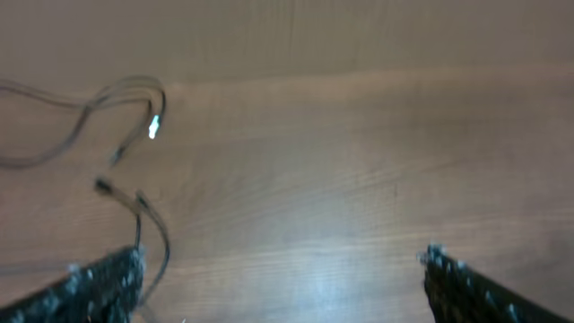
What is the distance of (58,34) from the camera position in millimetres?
496

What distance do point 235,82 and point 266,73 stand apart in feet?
0.231

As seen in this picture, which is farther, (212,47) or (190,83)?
(190,83)

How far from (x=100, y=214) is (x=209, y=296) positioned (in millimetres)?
213

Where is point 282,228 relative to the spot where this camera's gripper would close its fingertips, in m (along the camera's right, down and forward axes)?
(-0.008, 0.067, 0.349)

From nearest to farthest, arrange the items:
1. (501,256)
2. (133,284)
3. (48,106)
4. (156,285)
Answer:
(133,284) < (156,285) < (501,256) < (48,106)

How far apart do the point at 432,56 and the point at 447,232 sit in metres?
0.413

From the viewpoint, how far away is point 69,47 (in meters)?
0.516

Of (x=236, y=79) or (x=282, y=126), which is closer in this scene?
(x=282, y=126)

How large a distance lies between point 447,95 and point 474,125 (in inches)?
3.47

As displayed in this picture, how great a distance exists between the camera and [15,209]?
437 millimetres

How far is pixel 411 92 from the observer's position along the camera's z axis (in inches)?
24.62

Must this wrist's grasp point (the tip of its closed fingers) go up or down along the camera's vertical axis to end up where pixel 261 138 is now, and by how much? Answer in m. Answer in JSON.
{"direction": "up", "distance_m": 0.077}

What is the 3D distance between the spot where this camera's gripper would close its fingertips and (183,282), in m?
0.355

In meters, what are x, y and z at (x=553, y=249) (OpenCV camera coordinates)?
(0.411, 0.136, 0.447)

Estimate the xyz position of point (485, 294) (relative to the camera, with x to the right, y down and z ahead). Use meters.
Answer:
(0.047, 0.031, 0.068)

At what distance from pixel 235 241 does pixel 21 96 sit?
1.712 ft

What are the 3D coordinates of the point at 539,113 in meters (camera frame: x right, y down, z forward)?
(0.534, -0.103, 0.612)

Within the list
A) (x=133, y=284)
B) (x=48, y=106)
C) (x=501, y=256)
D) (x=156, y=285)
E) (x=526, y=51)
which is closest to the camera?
(x=133, y=284)

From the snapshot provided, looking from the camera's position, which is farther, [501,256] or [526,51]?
[526,51]

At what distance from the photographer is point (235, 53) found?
0.577 meters

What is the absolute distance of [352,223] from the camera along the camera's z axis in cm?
45.4

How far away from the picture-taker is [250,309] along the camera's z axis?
1.249 feet

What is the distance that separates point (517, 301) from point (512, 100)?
2.419 ft

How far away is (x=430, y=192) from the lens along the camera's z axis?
492mm

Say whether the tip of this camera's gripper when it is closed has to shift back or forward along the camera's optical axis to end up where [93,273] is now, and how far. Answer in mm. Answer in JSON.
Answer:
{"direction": "back", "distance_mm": 22}

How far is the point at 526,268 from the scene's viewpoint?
42.9cm
